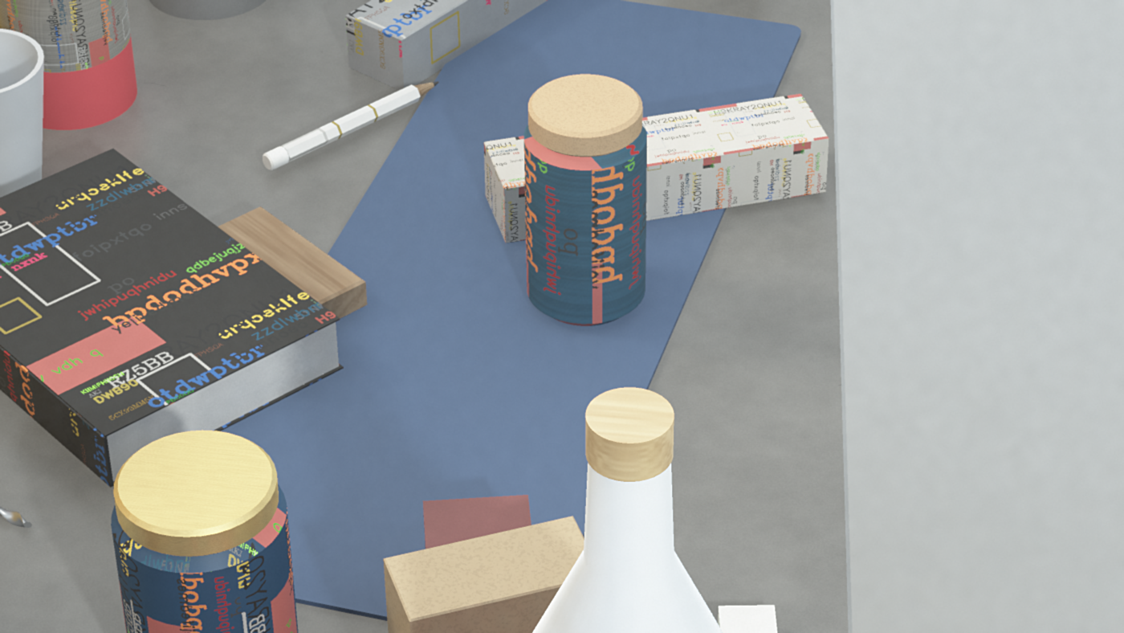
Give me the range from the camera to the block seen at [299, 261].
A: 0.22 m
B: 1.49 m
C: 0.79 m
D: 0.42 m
B
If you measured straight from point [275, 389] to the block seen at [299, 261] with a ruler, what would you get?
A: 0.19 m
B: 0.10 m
B
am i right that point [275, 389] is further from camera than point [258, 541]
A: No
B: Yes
B
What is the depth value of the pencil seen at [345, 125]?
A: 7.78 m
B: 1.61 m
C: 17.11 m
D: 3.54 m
B
